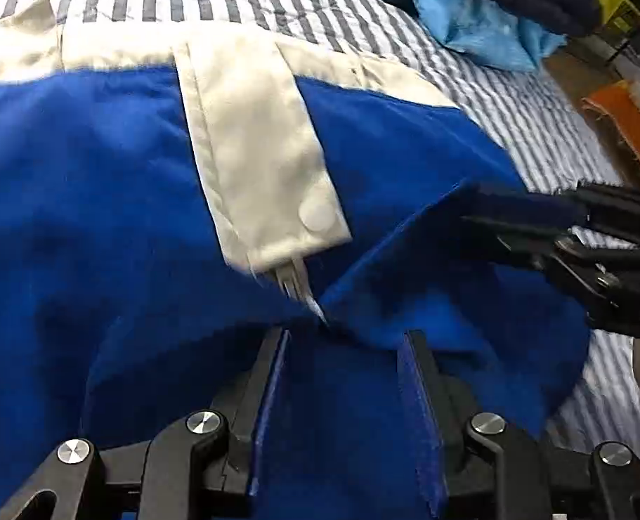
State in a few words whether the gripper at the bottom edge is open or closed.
It is open

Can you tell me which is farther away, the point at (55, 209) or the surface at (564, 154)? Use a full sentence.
Measured from the camera, the farther of the point at (55, 209) and the surface at (564, 154) is the surface at (564, 154).

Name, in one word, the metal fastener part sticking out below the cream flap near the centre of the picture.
zipper

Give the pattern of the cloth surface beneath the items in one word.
striped

